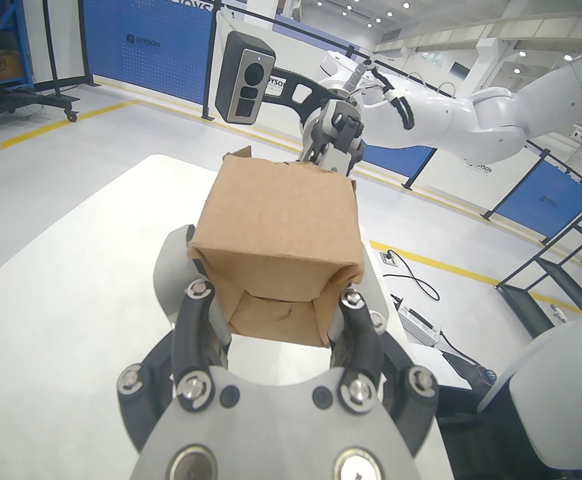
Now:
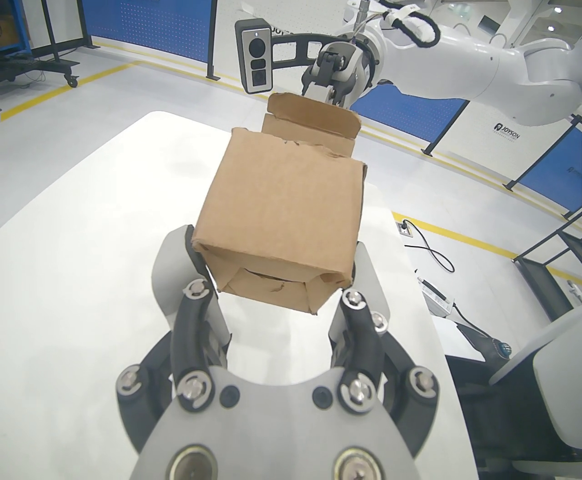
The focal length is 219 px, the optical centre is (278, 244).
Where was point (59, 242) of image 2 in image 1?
[61, 278]
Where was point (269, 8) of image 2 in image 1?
hidden
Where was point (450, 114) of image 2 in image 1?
[425, 153]
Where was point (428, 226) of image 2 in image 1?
[412, 255]
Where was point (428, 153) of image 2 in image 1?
[408, 187]
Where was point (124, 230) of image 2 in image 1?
[122, 266]
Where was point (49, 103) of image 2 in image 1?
[48, 135]
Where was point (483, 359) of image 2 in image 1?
[469, 387]
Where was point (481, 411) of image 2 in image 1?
[470, 440]
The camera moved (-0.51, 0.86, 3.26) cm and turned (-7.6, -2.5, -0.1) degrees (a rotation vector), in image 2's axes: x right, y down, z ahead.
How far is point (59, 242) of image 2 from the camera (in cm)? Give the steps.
Match in image 1: (61, 278)
Lens distortion: too large to triangulate
Depth ≈ 23.7 cm
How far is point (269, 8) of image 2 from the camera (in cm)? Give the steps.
Match in image 1: hidden, so can't triangulate
Depth ≈ 201.5 cm
